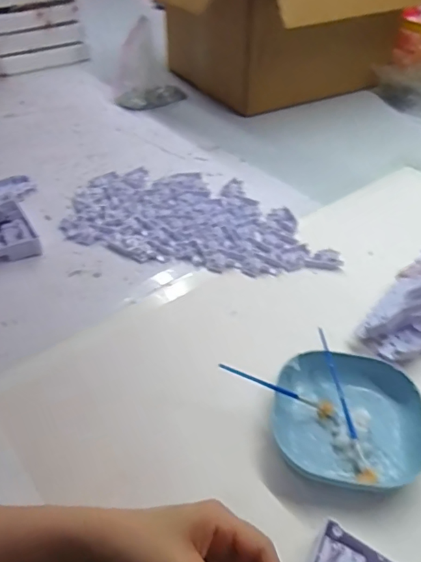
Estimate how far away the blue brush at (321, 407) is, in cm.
48.8
